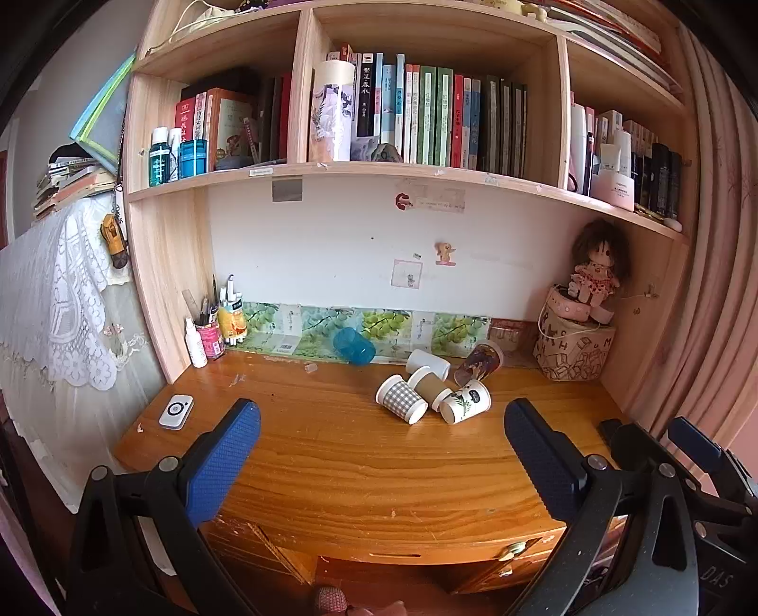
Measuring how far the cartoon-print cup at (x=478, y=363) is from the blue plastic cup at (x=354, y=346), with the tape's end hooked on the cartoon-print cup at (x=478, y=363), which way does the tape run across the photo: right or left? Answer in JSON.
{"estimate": "left"}
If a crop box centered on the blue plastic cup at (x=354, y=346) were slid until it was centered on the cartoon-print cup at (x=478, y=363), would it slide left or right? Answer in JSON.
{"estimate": "right"}
